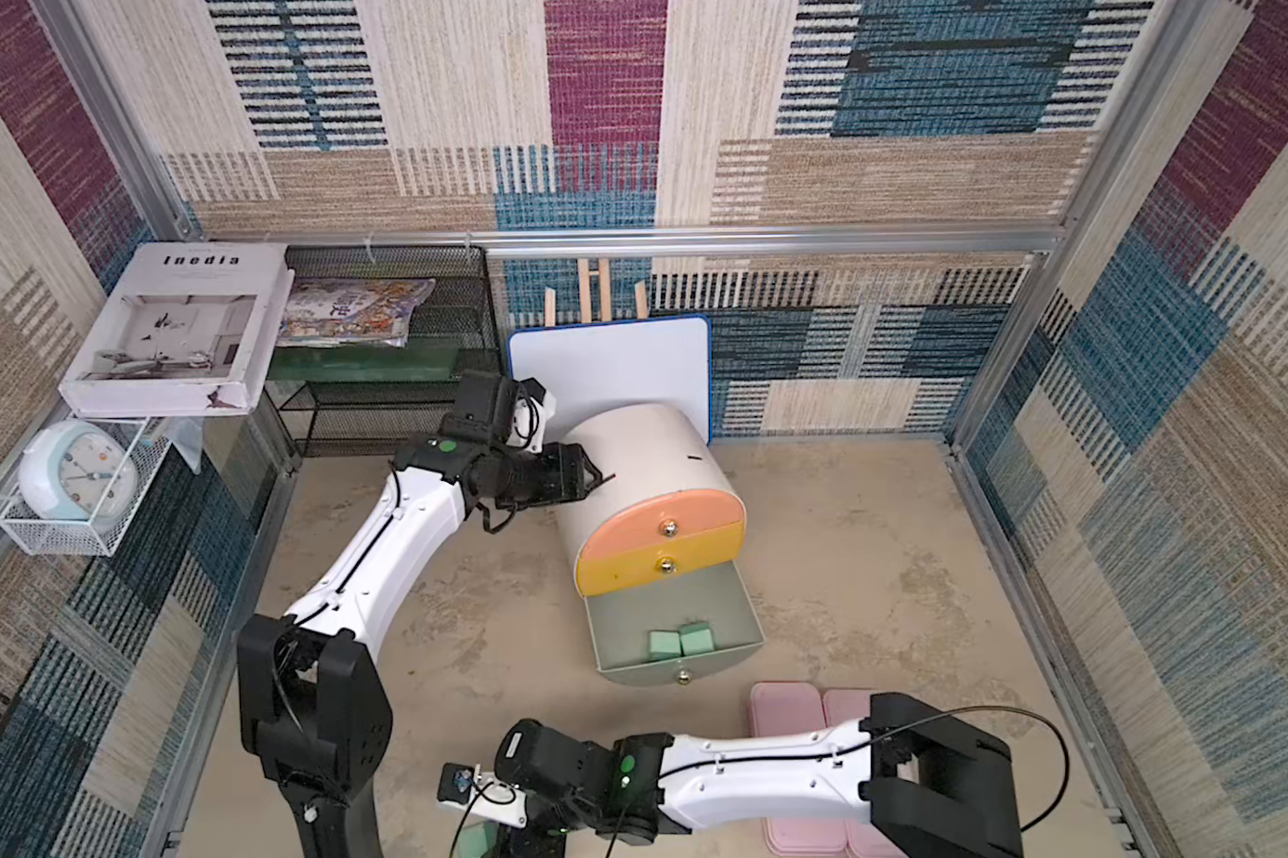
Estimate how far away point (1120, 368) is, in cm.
89.1
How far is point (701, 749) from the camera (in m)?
0.574
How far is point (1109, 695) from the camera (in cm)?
93.2
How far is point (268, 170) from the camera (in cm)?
88.5
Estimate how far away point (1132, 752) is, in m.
0.893
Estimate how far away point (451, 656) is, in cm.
98.6
